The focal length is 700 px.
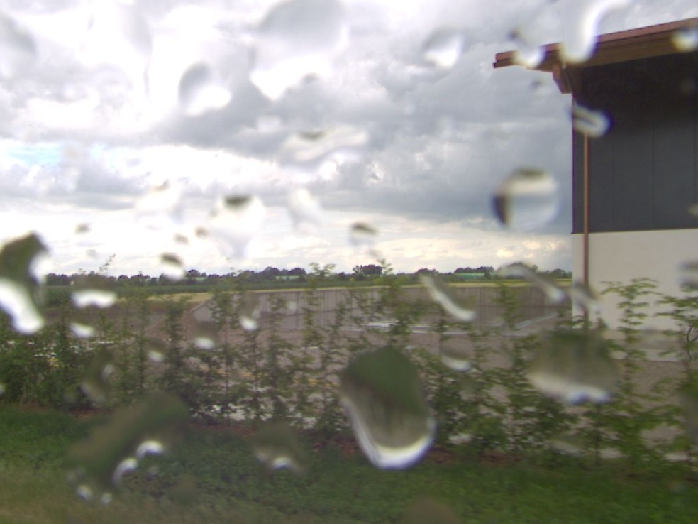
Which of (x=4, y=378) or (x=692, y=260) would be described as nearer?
(x=4, y=378)

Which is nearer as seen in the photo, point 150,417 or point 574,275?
point 150,417

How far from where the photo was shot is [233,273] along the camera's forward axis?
821 cm

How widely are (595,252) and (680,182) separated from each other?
9.27 ft

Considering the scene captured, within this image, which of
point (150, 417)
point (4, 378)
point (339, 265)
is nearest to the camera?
point (339, 265)

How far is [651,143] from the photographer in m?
21.5

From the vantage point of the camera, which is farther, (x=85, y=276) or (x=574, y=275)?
(x=574, y=275)

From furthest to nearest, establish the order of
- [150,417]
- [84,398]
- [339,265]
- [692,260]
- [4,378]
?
[692,260] > [4,378] > [84,398] > [150,417] > [339,265]

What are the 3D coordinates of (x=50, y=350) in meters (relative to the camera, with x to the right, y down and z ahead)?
(-4.18, 1.18, 9.19)

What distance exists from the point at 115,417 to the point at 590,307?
659 inches

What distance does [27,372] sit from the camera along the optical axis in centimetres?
948

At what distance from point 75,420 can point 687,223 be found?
18.3 metres

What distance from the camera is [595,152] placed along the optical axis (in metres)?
22.1

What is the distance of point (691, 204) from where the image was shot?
21132 mm

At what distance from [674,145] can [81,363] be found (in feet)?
59.6

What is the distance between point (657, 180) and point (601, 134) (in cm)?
201

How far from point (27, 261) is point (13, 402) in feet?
6.51

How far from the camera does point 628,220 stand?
21.7 m

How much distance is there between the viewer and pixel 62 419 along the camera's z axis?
8.51 meters

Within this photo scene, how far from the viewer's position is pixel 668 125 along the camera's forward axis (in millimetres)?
21436

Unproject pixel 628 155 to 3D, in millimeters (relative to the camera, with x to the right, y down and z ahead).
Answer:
(7921, -2926, 21757)

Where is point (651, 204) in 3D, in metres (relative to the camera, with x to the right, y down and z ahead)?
(8.47, -1.54, 21.53)

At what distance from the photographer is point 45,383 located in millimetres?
9277
